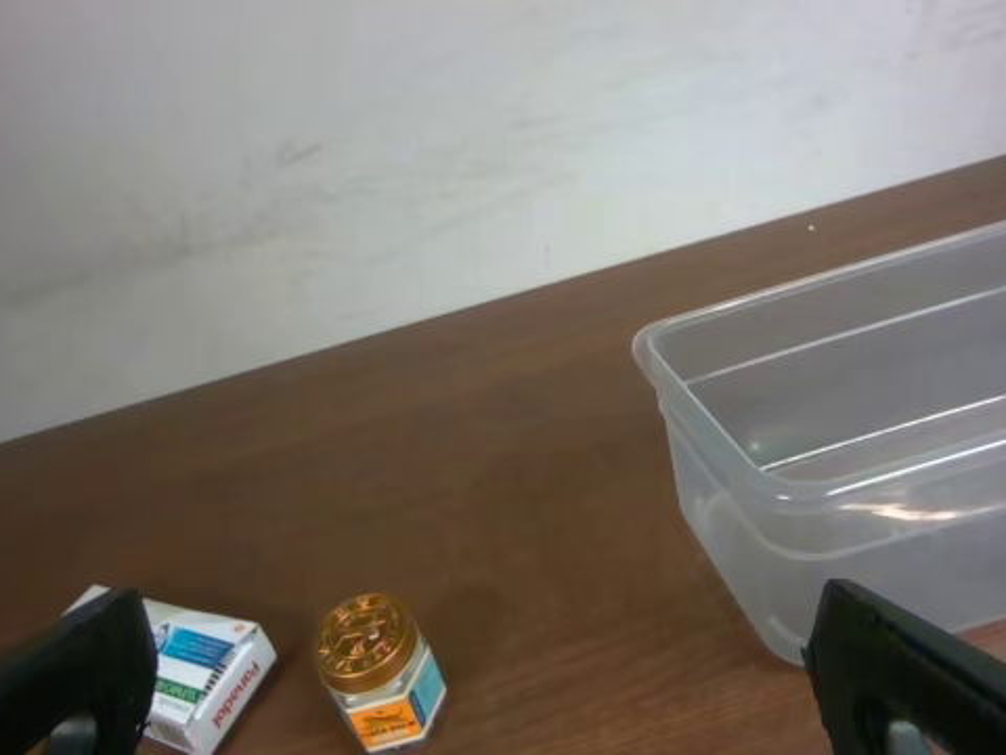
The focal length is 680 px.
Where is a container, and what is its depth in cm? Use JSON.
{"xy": [908, 399], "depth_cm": 34.9}
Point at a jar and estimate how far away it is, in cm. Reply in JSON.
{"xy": [376, 661], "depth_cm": 25.1}
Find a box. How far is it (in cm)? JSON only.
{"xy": [214, 649], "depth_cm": 30.2}
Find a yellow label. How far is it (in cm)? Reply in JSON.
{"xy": [386, 724], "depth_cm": 26.3}
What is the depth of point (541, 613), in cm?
31.8
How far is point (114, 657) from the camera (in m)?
0.086
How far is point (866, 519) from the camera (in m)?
0.212
